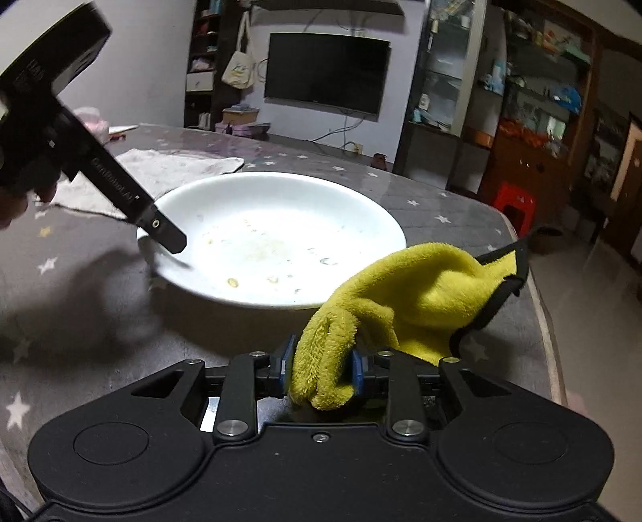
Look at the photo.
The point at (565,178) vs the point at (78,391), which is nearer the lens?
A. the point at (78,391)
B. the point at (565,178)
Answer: A. the point at (78,391)
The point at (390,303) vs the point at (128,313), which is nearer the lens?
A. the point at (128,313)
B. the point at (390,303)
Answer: B. the point at (390,303)
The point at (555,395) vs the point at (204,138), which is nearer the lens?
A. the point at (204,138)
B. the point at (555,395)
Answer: B. the point at (555,395)
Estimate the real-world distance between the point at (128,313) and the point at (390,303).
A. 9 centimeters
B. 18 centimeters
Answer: B. 18 centimeters
